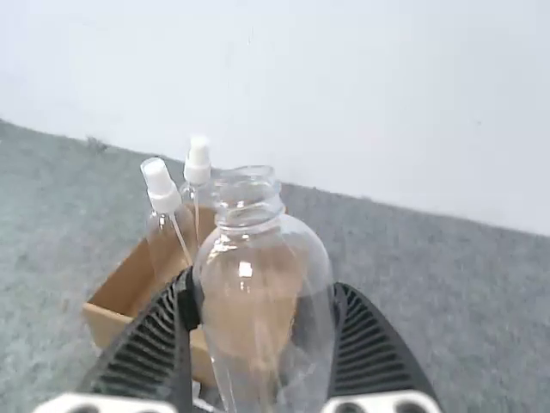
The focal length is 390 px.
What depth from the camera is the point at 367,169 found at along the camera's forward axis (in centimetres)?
50.6

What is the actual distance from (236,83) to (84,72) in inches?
9.02

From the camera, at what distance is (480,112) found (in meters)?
0.420

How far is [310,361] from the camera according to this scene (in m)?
0.122

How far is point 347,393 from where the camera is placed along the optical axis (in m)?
0.080

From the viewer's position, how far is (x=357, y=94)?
1.476 ft

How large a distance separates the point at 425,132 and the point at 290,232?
1.261 ft

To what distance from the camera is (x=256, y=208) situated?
4.67 inches

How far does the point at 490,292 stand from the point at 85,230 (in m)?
0.455

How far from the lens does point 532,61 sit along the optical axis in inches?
14.85

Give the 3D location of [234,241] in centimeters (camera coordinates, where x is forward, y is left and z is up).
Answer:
(11.6, 1.5, -1.0)

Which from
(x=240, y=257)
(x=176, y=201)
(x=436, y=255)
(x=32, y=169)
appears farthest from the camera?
(x=32, y=169)

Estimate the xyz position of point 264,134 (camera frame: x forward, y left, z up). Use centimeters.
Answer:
(52.1, 2.6, 9.7)

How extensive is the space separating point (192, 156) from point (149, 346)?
255 mm

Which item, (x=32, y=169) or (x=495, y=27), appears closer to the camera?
(x=495, y=27)

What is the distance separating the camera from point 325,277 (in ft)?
0.393

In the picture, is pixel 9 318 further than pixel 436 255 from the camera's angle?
No
